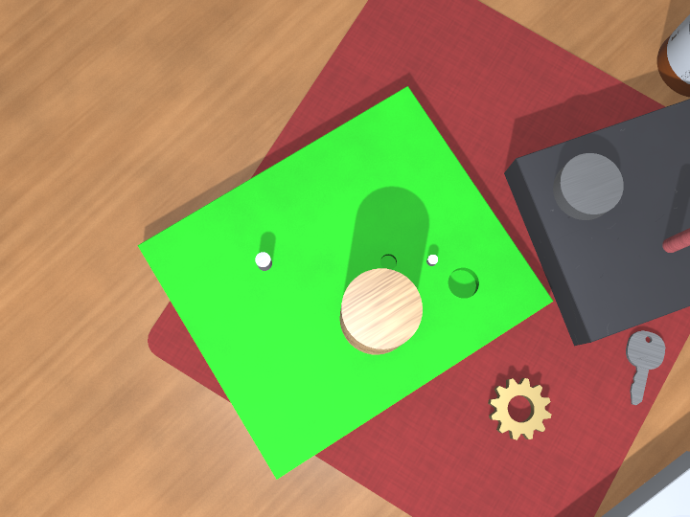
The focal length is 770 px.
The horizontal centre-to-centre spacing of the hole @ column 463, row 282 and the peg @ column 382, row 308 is 5.6 cm.
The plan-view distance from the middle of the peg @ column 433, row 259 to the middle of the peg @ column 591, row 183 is 9.5 cm.
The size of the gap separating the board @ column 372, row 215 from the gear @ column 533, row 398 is 2.4 cm.
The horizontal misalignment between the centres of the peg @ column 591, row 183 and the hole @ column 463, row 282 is 8.6 cm.
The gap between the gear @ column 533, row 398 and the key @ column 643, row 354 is 5.0 cm.
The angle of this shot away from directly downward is 10 deg.
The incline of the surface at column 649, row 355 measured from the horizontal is 0 deg.
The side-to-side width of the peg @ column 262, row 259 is 0.9 cm.
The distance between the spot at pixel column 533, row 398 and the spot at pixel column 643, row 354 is 7.3 cm.
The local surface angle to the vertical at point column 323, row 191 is 90 deg.
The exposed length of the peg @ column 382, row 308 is 5.1 cm.
